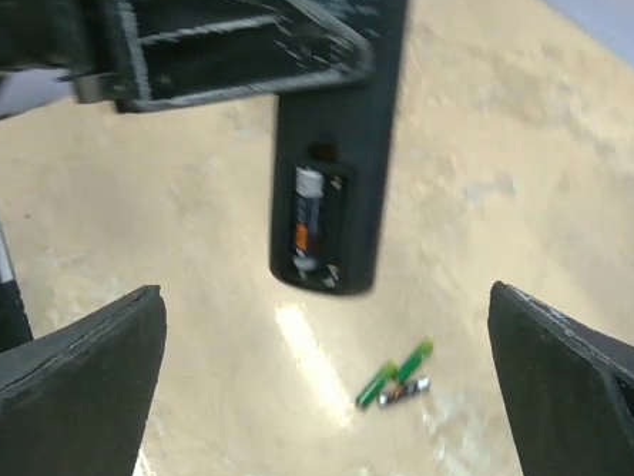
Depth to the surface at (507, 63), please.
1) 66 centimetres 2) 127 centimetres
1) 66 centimetres

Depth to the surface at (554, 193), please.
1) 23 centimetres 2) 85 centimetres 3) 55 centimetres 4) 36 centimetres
3) 55 centimetres

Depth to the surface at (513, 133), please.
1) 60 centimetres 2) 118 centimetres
1) 60 centimetres

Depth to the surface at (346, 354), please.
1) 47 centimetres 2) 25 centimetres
1) 47 centimetres

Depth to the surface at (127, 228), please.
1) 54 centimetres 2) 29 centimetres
1) 54 centimetres

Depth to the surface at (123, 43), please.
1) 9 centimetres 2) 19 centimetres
2) 19 centimetres

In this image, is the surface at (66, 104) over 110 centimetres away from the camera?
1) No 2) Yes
1) No

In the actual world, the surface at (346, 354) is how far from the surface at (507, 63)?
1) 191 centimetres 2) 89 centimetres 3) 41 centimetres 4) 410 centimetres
3) 41 centimetres

